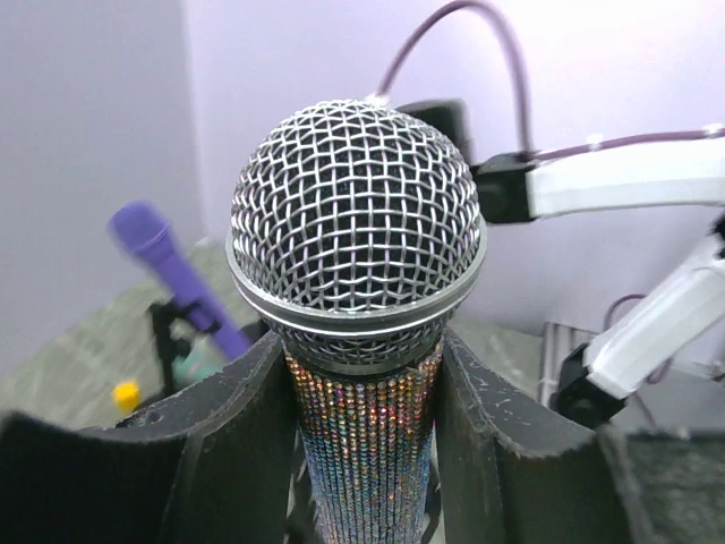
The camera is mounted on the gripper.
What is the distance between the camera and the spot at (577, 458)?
approx. 1.6 inches
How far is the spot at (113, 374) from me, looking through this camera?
approx. 27.4 inches
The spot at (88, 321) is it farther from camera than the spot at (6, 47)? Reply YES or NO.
YES
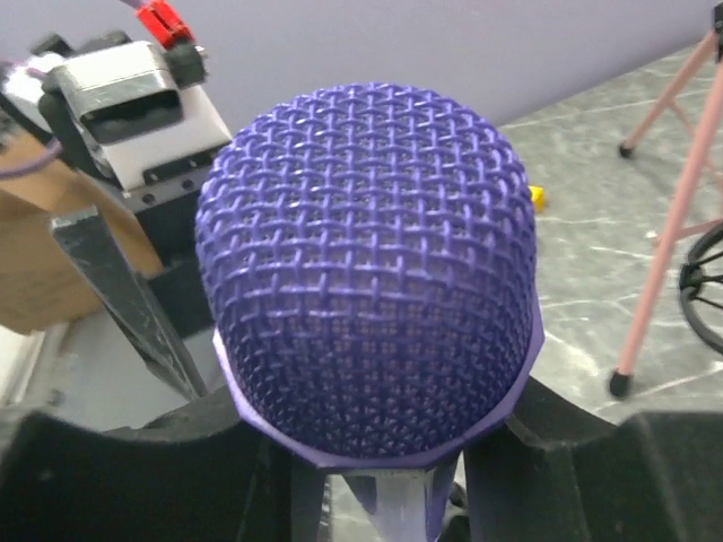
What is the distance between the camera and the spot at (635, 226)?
approx. 22.0 inches
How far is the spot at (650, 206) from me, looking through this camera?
approx. 22.3 inches
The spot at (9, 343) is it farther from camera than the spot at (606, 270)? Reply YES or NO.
YES
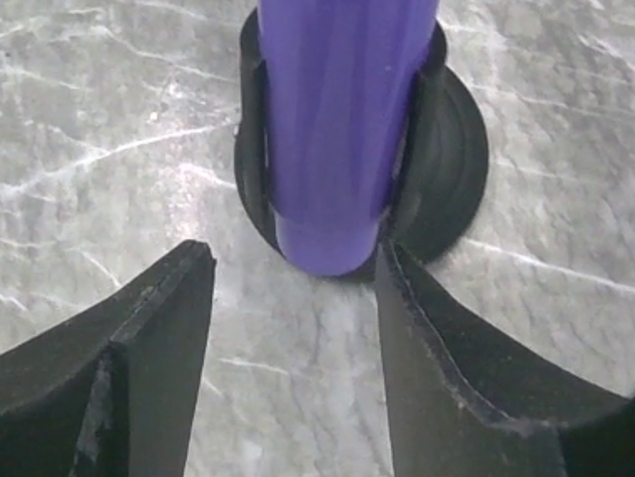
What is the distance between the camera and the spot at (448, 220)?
approx. 12.4 inches
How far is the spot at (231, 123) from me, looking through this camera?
approx. 13.8 inches
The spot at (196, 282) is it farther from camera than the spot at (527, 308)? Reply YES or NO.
NO
